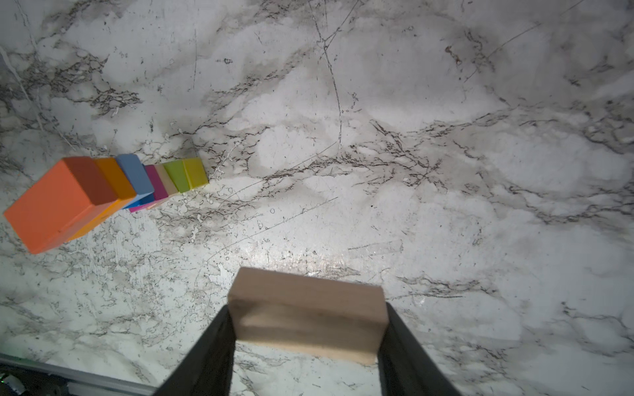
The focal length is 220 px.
Q1. For the orange slab at pixel 67,198 to have a smaller x coordinate than the plain pale wooden plank at pixel 318,316, which way must the x-axis increase across the image: left or right?
A1. right

Q2. With image x growing to the right, if the target is the plain pale wooden plank at pixel 318,316 and the gripper is at the orange slab at pixel 67,198, is the error (target x minus gripper x) negative or positive?
A2. positive

